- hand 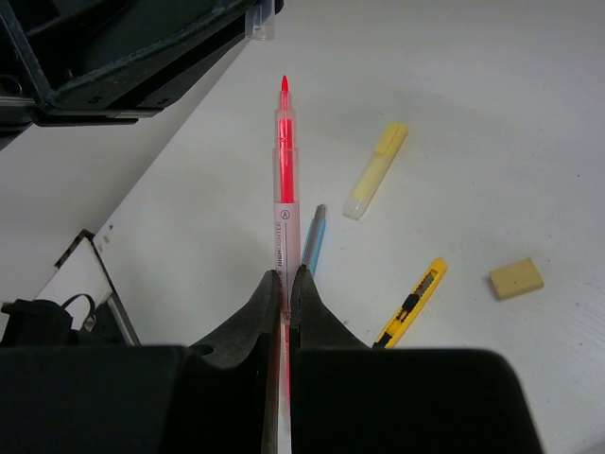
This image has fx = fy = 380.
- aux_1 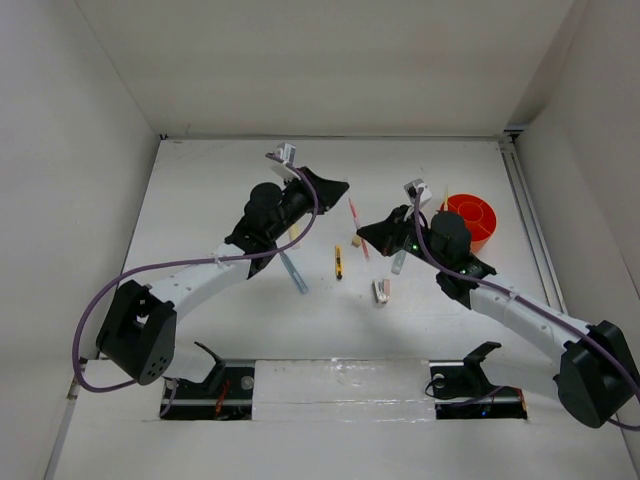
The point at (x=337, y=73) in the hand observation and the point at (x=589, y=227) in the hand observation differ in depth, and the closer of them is the point at (x=589, y=227) in the hand observation.
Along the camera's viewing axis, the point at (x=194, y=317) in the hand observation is 18.5 inches out.
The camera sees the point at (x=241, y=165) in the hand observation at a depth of 21.8 inches.
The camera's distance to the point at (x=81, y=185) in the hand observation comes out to 27.4 inches.
